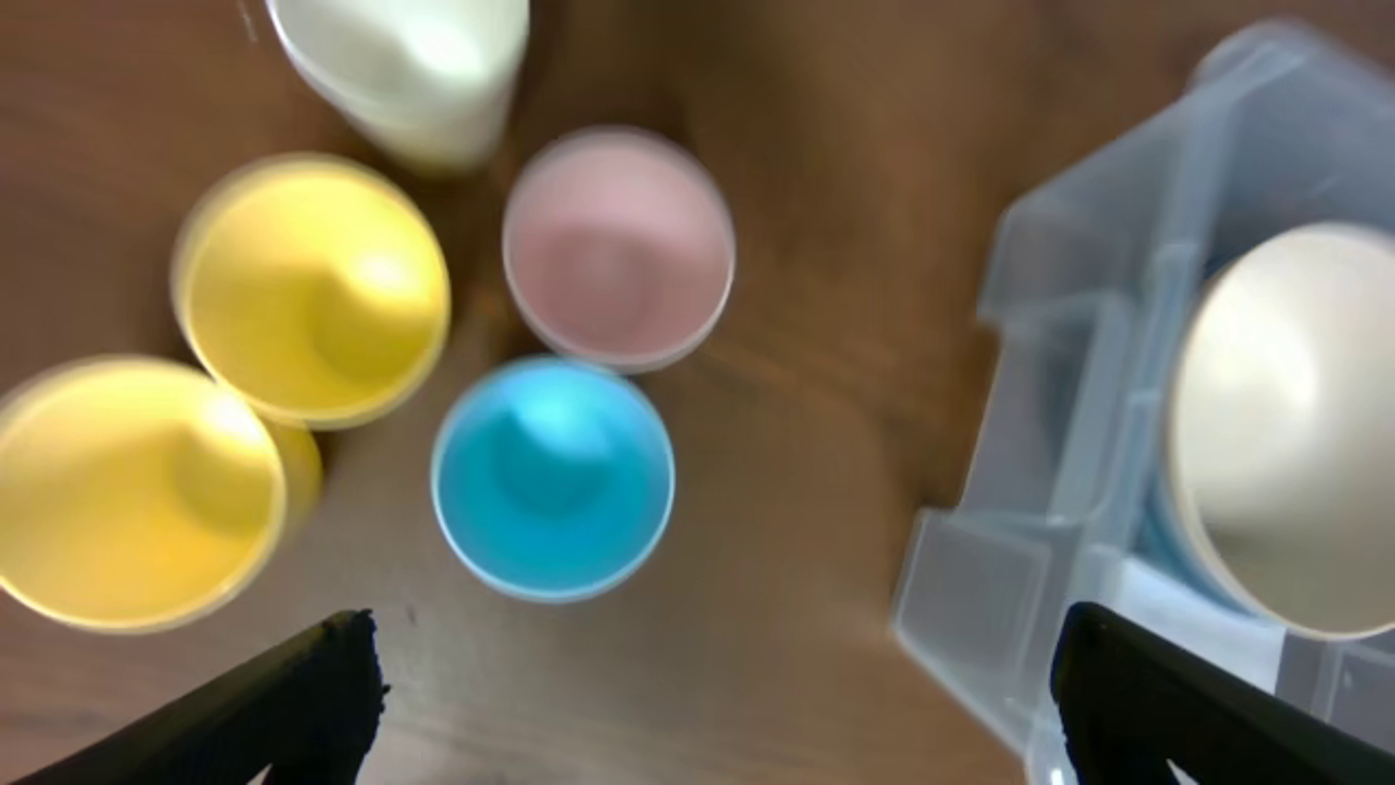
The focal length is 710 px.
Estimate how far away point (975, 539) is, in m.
0.305
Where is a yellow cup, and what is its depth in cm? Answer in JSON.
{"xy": [158, 487], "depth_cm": 25.1}
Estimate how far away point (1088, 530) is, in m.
0.222
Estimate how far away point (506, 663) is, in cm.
30.4
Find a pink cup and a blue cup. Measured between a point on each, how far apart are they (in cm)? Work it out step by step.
Pink cup: pixel (617, 219), depth ≈ 29.3 cm
Blue cup: pixel (554, 450), depth ≈ 30.5 cm
Gap in the image plane ≈ 10.1 cm
Depth gap = 30.5 - 29.3 = 1.2 cm
Total distance = √(gap in the image plane² + depth gap²) = √(10.1² + 1.2²) = 10.2 cm
